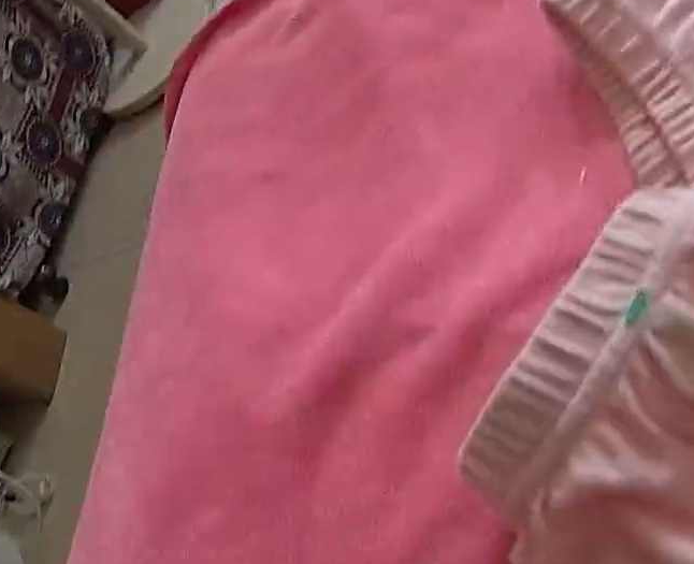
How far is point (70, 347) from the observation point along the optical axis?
1268 mm

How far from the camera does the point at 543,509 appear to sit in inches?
7.49

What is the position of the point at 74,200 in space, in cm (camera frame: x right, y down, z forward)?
(-50.3, -16.3, 145.0)

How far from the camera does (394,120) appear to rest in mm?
323

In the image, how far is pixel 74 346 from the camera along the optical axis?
1267 millimetres

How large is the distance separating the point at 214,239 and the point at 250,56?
10.9cm

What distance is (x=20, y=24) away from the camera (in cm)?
133.1

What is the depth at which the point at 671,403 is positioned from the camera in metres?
0.185

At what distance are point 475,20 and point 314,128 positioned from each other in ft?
0.277

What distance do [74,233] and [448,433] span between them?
4.202 ft

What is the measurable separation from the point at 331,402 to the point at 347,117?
13.0cm

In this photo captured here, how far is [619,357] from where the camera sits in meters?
0.191

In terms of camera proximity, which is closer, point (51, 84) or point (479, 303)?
point (479, 303)

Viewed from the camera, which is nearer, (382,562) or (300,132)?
(382,562)

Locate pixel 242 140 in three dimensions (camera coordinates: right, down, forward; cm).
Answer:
(-4.6, -6.4, 35.7)

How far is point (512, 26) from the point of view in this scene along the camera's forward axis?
32.5 centimetres

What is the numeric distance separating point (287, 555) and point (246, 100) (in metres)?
0.215

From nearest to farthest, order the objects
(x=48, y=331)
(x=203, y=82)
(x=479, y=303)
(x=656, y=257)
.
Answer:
(x=656, y=257)
(x=479, y=303)
(x=203, y=82)
(x=48, y=331)

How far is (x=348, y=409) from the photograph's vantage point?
0.260 meters

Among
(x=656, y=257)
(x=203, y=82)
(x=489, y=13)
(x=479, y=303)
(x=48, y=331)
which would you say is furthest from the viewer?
(x=48, y=331)

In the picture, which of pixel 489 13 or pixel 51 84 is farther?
pixel 51 84

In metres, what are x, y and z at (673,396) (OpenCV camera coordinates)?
(0.080, 0.026, 0.185)

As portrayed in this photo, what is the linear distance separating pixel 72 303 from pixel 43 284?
6.1 centimetres
